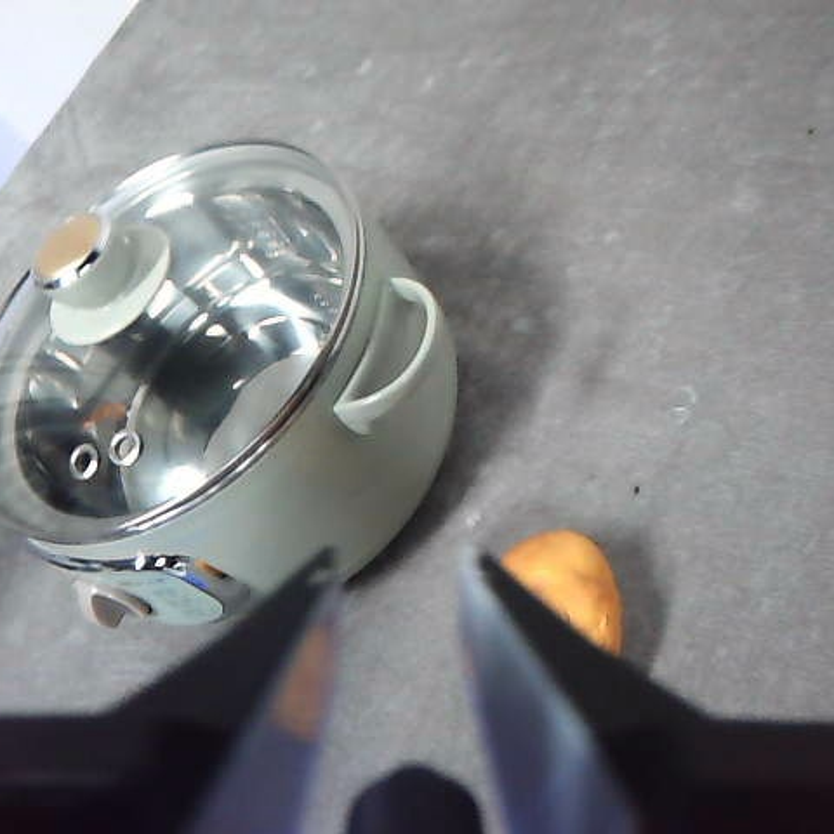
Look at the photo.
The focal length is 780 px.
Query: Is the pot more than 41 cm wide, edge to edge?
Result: no
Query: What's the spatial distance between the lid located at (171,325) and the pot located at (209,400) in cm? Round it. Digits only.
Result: 5
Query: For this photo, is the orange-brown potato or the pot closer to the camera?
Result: orange-brown potato
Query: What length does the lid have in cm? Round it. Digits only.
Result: 23
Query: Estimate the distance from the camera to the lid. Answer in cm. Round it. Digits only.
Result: 49
